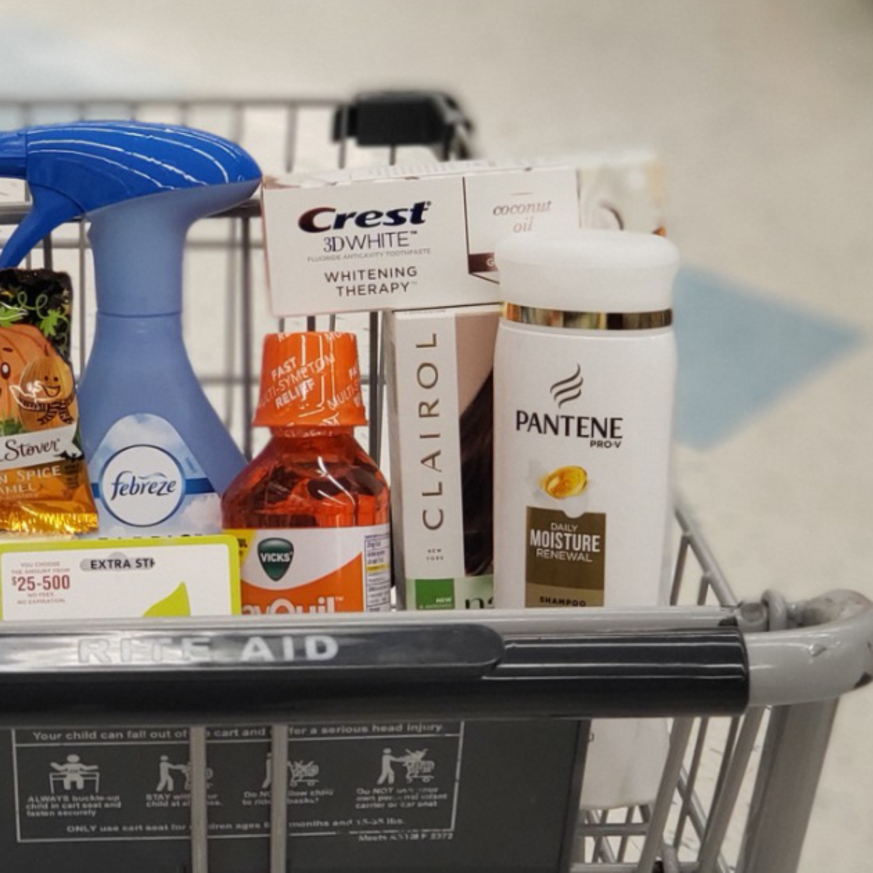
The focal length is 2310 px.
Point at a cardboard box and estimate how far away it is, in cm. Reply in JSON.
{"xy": [435, 233], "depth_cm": 90.2}
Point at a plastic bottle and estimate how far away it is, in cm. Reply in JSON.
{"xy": [588, 451], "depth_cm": 82.3}
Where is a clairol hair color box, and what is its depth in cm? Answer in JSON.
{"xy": [442, 452], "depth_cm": 89.8}
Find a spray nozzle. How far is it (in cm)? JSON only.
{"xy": [104, 168], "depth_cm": 90.3}
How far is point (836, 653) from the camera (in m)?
0.728
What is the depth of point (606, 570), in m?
0.832
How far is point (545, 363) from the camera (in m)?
0.820
